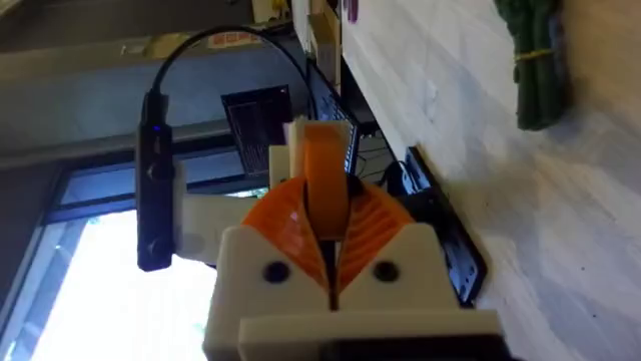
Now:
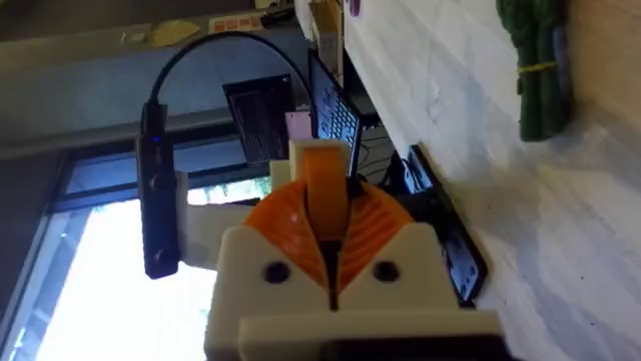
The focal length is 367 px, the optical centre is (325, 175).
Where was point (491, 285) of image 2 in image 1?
[490, 284]
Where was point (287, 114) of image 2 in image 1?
[285, 125]
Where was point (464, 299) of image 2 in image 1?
[463, 300]
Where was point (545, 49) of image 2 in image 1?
[541, 36]
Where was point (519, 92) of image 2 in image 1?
[516, 80]
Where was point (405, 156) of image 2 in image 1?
[402, 158]
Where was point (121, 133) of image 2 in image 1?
[119, 145]
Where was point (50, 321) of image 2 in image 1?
[42, 333]
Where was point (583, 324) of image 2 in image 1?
[585, 317]
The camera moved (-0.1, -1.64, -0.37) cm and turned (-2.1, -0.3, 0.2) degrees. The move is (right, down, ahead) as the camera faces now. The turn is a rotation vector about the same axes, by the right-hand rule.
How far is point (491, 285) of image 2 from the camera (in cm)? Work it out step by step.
Match in image 1: (490, 284)
Lens distortion: small
Corrected for the turn = (490, 284) rotated by (2.1, 0.3, -0.2) degrees = (491, 269)
Parallax in y = 269 - 285 = -16 px
Pixels from centre = 269 - 175 = 94 px
Depth = (focal length × move down - pixels from centre × move ahead) / parallax = (367 × (-1.64) - 94 × (-0.37)) / (-16) = (-601.88 - (-34.78)) / (-16) = -567.1 / (-16) = 35.4 cm
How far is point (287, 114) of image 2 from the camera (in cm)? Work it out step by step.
Match in image 1: (285, 125)
Lens distortion: small
Corrected for the turn = (285, 125) rotated by (2.1, 0.3, -0.2) degrees = (287, 111)
Parallax in y = 111 - 114 = -3 px, too small to triangulate
Estimated depth ≈ 181.6 cm
